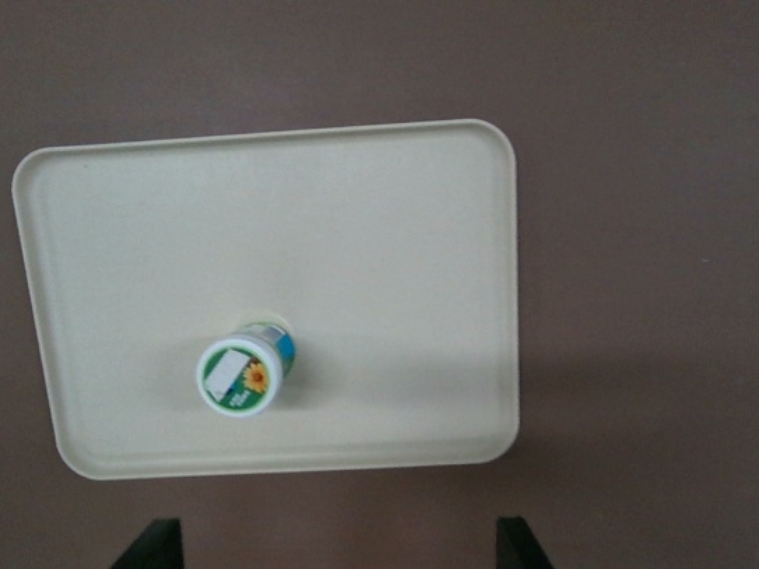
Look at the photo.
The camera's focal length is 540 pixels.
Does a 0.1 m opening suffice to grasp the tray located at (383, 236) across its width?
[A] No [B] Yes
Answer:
A
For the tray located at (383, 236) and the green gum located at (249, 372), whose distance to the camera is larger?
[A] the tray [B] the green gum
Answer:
A
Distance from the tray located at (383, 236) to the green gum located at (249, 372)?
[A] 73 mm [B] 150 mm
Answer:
B
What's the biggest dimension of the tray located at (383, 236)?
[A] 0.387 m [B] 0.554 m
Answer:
A
